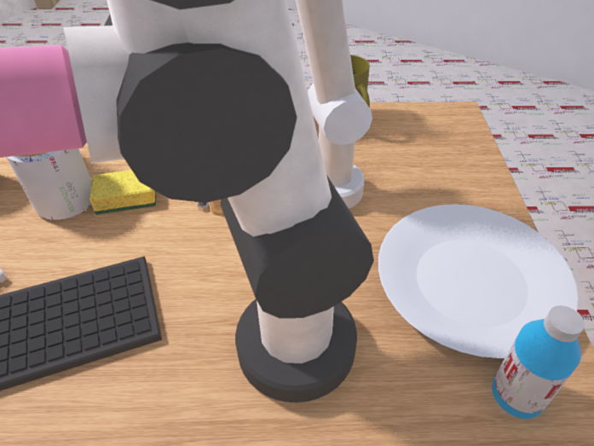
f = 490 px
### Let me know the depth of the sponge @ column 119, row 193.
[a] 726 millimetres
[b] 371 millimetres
[a]

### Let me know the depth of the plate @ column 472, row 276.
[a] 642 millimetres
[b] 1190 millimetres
[a]

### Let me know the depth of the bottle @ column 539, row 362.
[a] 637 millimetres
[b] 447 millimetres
[b]

